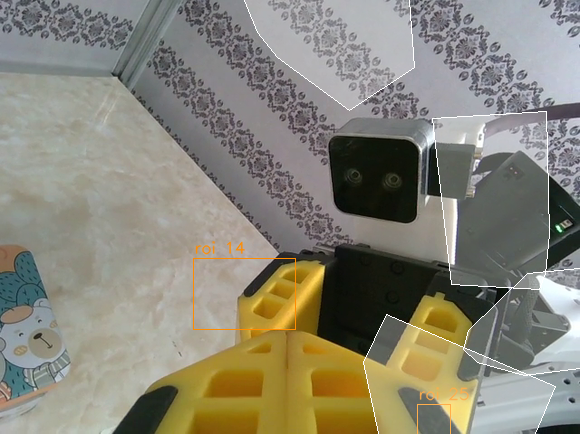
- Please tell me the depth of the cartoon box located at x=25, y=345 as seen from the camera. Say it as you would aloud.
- Twenty-seven centimetres
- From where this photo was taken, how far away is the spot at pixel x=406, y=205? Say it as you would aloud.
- Sixteen centimetres
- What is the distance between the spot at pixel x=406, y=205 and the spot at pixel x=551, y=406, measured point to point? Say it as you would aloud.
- Thirty-seven centimetres
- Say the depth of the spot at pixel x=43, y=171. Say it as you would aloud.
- Forty-seven centimetres
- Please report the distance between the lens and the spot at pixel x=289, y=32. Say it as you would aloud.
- Sixty-five centimetres
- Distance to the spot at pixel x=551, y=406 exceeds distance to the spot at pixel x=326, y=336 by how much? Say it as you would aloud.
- Eighteen centimetres
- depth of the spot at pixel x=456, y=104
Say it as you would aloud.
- Fifty-nine centimetres
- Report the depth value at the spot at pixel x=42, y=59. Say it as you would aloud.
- Sixty-one centimetres
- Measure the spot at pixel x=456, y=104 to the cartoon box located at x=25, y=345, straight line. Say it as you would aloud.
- Sixty-five centimetres
